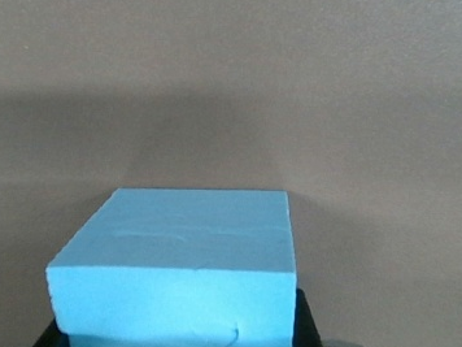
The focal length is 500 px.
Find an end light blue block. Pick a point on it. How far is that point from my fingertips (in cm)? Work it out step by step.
Where the fingertips would meet: pixel (186, 312), depth ~ 16.4 cm
End light blue block: pixel (171, 289), depth ~ 12.0 cm
Forward = object depth - fingertip depth = 12.0 - 16.4 = -4.4 cm
Right of the fingertips ~ -0.1 cm
Down from the fingertips ~ -2.2 cm
Distance = sqrt(forward**2 + right**2 + down**2) = sqrt((-4.4)**2 + (-0.1)**2 + (-2.2)**2) = 4.9 cm
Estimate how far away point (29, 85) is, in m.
0.18
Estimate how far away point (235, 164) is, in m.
0.17
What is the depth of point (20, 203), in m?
0.18
